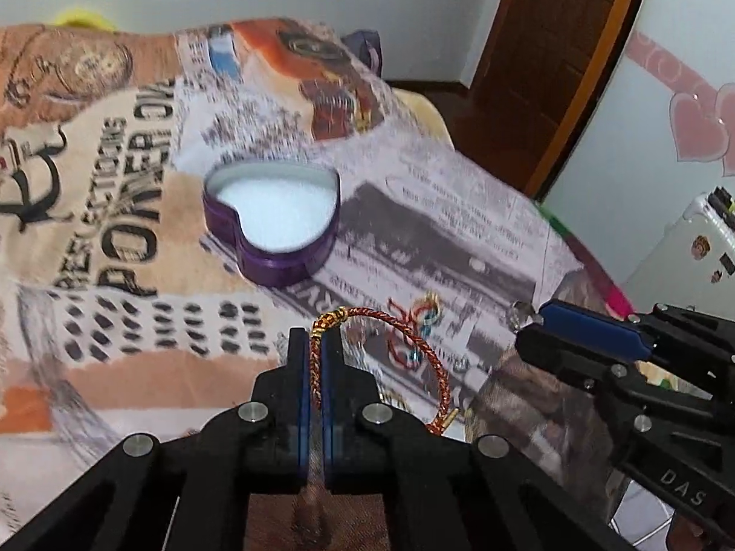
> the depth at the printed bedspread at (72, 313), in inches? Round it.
7 in.
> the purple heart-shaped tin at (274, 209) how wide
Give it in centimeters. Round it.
9 cm.
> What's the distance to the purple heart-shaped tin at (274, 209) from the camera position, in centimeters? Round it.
25 cm.
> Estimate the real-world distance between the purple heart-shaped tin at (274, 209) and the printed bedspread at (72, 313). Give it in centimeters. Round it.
15 cm.
